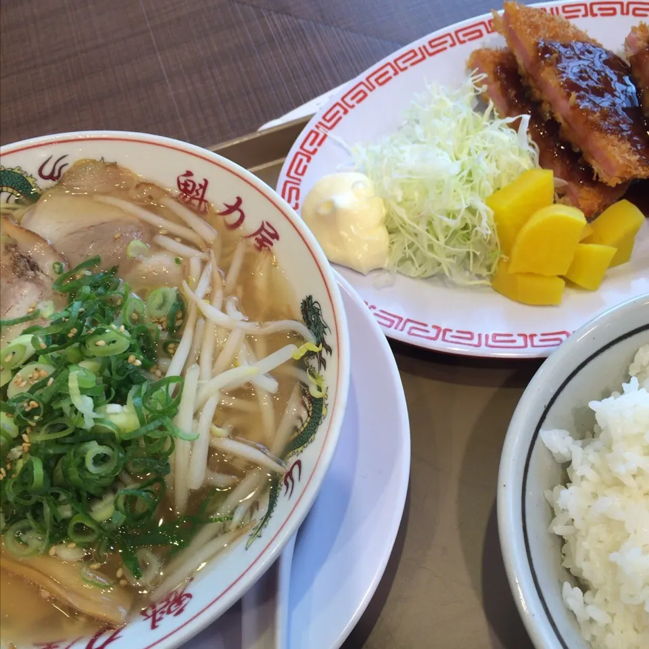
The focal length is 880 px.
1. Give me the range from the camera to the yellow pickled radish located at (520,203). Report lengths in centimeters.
38.8cm
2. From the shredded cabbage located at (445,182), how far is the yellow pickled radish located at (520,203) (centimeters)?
3.8cm
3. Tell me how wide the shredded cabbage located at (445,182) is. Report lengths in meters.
0.084m
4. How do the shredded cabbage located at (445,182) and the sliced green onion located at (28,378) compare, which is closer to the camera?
the sliced green onion
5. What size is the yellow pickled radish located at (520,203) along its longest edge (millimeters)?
38mm
